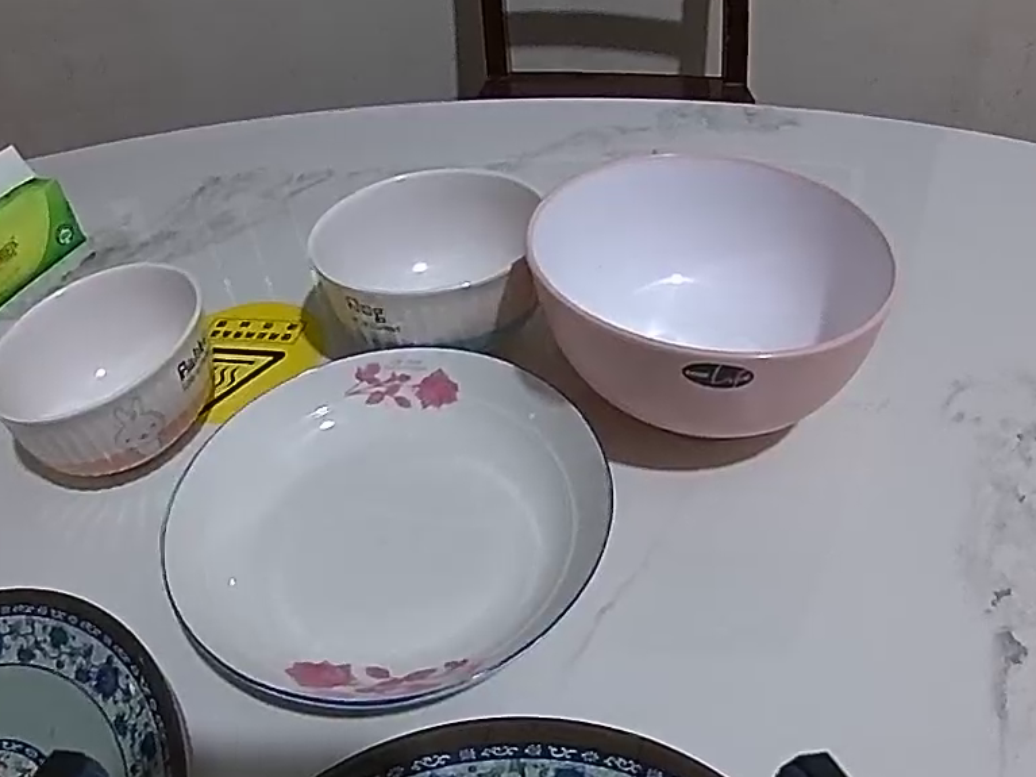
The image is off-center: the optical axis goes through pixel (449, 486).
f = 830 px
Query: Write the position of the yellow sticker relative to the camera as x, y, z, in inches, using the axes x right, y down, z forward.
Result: [-3.7, -3.1, 16.5]
